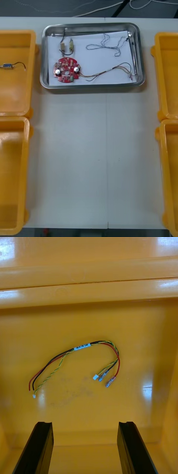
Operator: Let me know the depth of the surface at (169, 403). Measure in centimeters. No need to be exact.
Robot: 25
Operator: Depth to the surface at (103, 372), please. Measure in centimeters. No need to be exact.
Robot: 22
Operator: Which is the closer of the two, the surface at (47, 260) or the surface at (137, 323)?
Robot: surface at (47, 260)
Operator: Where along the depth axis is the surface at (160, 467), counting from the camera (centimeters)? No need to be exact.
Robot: 25
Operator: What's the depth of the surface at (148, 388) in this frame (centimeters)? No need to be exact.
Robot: 24
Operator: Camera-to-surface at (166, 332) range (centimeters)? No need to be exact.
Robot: 20
